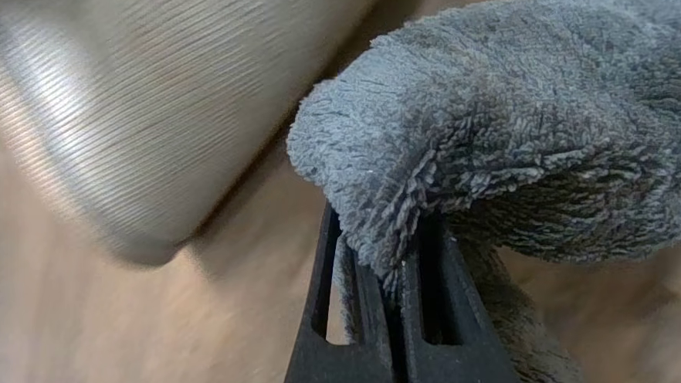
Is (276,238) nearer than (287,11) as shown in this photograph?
No

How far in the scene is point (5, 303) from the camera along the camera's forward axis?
0.750 meters

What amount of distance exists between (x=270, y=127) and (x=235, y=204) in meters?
0.100

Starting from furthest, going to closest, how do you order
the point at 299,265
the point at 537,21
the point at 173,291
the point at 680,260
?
1. the point at 173,291
2. the point at 299,265
3. the point at 680,260
4. the point at 537,21

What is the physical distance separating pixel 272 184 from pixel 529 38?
9.20 inches

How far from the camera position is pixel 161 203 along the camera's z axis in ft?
0.960

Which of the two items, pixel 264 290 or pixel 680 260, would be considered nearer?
pixel 680 260

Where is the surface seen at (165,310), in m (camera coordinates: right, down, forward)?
(-0.156, 0.106, 0.439)

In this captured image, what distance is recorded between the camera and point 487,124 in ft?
0.341

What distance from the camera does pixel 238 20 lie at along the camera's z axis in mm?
212

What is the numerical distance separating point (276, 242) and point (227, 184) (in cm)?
5.4

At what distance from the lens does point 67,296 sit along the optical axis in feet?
1.930

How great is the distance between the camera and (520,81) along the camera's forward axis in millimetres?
113

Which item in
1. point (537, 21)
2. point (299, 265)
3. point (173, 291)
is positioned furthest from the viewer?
point (173, 291)

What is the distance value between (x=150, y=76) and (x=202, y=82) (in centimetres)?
2.5

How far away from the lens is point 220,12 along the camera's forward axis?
210 millimetres

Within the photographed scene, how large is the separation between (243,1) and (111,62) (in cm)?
7.7

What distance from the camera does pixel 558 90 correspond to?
0.116 metres

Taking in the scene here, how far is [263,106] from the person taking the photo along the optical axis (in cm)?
25.7

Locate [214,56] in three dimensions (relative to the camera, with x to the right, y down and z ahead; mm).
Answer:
(-56, -60, 225)

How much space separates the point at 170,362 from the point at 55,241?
27.1 centimetres

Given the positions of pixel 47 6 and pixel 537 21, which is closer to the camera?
pixel 537 21

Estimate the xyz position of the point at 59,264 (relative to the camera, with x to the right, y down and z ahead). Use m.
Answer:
(-0.345, 0.090, 0.605)
